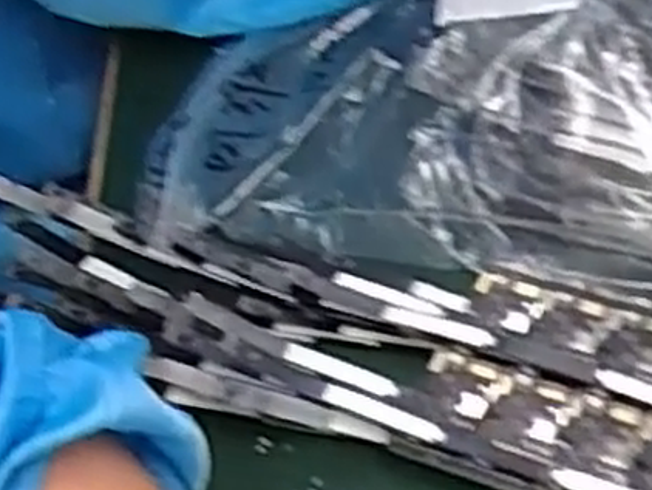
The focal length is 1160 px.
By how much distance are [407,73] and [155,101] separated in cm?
16.3

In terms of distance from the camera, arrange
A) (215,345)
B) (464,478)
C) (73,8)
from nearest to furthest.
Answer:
(464,478)
(215,345)
(73,8)

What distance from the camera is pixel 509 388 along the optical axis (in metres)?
0.349

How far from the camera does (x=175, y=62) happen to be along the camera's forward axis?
512 millimetres

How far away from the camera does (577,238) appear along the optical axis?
38.3cm

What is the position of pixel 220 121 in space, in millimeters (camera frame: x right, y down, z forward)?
(-39, -46, 436)

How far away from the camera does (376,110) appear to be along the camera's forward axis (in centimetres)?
40.3

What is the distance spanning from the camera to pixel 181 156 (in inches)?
16.85

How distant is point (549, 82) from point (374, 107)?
0.061m

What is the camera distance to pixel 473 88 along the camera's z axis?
388 mm

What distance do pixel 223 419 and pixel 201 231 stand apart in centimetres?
7.6

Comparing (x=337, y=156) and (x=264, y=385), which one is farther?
(x=337, y=156)

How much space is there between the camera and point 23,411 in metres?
0.293

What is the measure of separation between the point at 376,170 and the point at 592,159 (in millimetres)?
74

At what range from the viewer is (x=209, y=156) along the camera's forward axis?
1.385ft

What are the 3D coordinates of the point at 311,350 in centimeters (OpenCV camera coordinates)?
(-0.5, 3.3, 37.1)

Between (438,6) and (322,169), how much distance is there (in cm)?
7.1

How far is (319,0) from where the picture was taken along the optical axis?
0.483 meters

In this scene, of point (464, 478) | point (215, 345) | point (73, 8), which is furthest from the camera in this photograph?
point (73, 8)

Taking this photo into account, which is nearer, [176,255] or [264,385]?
[264,385]

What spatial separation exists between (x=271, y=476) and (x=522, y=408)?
0.256ft

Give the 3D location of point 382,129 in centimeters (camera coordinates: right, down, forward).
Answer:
(1.9, -4.0, 40.1)
